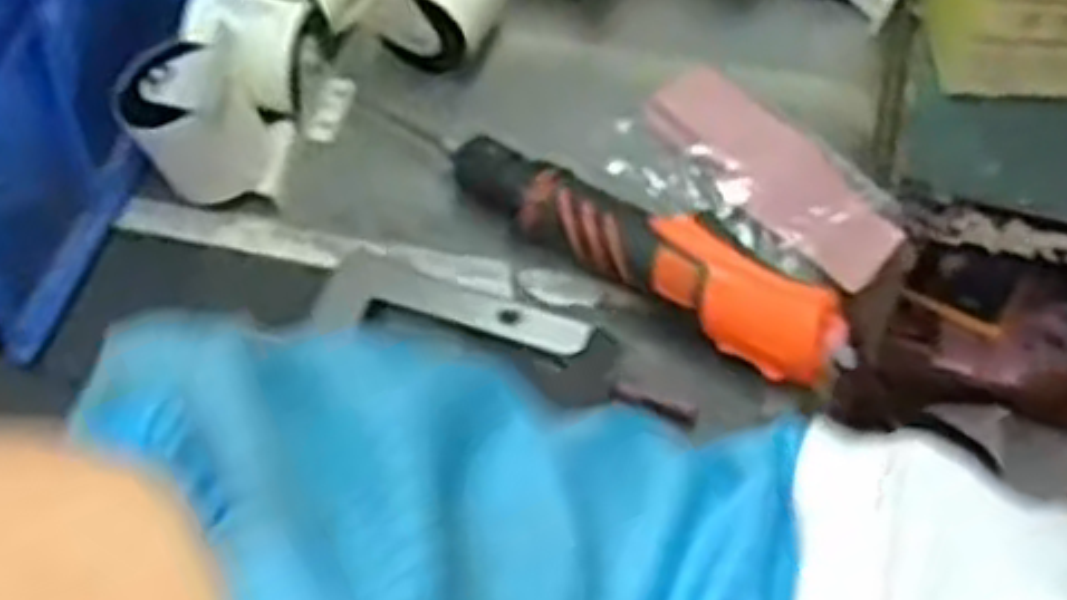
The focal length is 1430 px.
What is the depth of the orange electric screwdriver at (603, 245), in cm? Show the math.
Edge pixels: (376, 107), (837, 357)
Physical size across the line of sight ≈ 27.9 cm
Apparent size = √((837 - 376)² + (357 - 107)²) = 524 px
Distance from the camera = focal length · physical size / apparent size = 1430 · 27.9 / 524 = 76.1 cm
